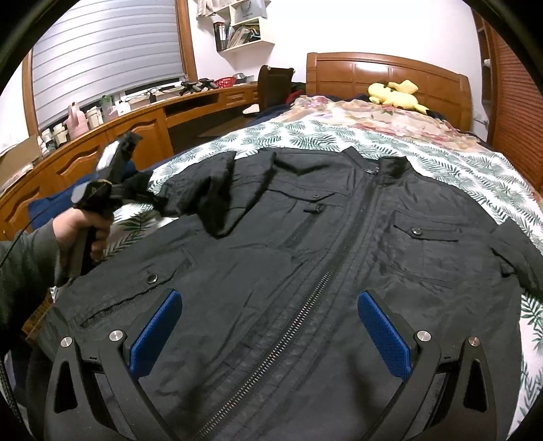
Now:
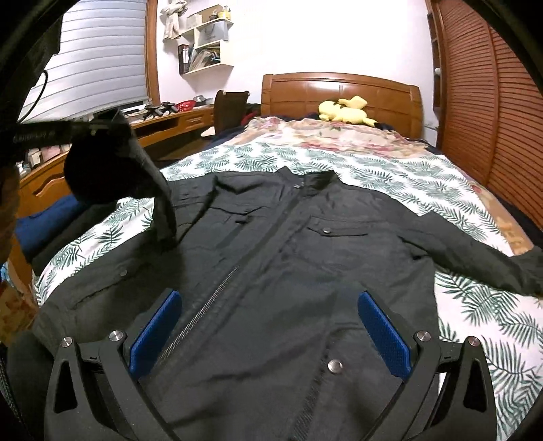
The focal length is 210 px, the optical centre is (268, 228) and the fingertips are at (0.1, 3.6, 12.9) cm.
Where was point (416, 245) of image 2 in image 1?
[505, 260]
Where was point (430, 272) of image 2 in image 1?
[517, 295]
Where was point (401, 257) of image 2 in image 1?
[494, 274]
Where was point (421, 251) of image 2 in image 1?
[509, 268]
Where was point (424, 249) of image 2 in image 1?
[512, 265]
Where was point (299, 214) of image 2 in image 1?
[381, 207]
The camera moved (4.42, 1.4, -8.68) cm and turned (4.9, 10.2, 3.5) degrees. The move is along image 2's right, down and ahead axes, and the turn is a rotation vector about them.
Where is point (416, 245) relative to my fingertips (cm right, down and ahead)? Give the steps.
In image 1: (505, 260)
Lens distortion: too large to triangulate
Depth by eye ≈ 25.6 cm
Right of the camera ≈ 22.3 cm
Down from the camera ≈ 2.6 cm
Offset = (right, down, depth) − fingertips = (22.3, 2.6, 25.6) − (0.1, 3.6, 12.9) = (22.2, -1.0, 12.7) cm
Would closing now pinch that exact spot? no
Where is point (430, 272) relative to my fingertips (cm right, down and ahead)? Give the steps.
In image 1: (517, 295)
Lens distortion: too large to triangulate
Depth by eye ≈ 21.9 cm
Right of the camera ≈ 22.2 cm
Down from the camera ≈ 6.1 cm
Offset = (right, down, depth) − fingertips = (22.2, 6.1, 21.9) − (0.1, 3.6, 12.9) = (22.1, 2.5, 9.0) cm
Would closing now pinch that exact spot? no
